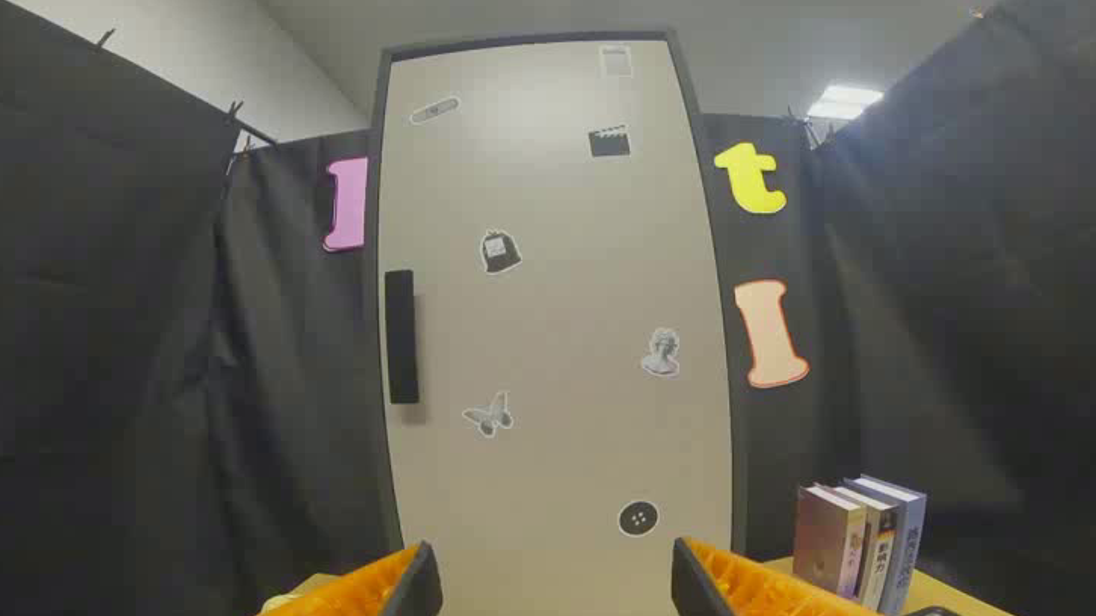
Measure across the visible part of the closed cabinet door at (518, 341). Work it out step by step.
True size: about 33.1 cm
Edge pixels: (382, 352), (727, 326)
Size in pixels = sqrt((727 - 382)^2 + (352 - 326)^2) = 346 px
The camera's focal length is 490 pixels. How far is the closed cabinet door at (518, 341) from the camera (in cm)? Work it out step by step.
Distance from the camera = focal length * true size / size in pixels = 490 * 33.1 / 346 = 46.9 cm
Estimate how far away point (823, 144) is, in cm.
108.3
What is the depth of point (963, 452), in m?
0.691
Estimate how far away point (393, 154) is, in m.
0.486
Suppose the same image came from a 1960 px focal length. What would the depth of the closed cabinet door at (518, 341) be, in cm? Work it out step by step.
Distance from the camera = focal length * true size / size in pixels = 1960 * 33.1 / 346 = 187.5 cm
